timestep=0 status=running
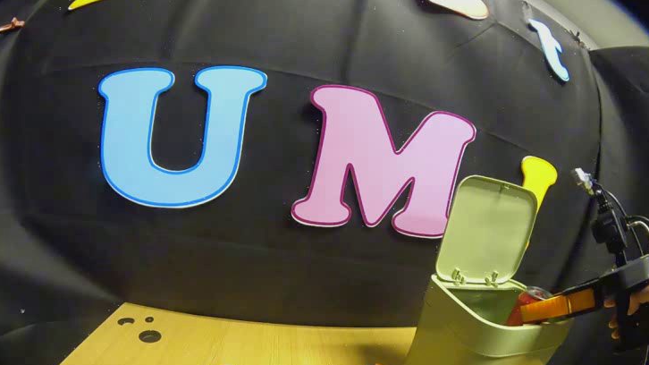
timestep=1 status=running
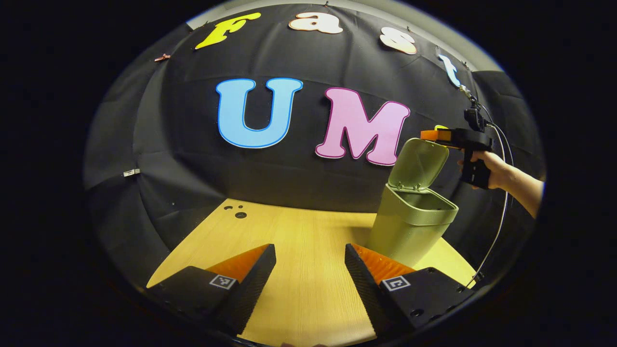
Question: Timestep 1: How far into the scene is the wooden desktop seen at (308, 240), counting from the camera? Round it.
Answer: 0.51 meters

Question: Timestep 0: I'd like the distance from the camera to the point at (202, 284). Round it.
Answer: 0.53 meters

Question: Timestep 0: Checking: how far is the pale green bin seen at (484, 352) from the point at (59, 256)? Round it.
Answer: 0.81 meters

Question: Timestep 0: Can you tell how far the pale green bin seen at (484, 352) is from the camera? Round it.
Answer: 0.23 meters

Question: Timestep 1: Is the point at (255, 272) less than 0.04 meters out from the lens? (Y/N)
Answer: N

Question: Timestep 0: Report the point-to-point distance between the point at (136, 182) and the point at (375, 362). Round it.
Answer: 0.63 meters

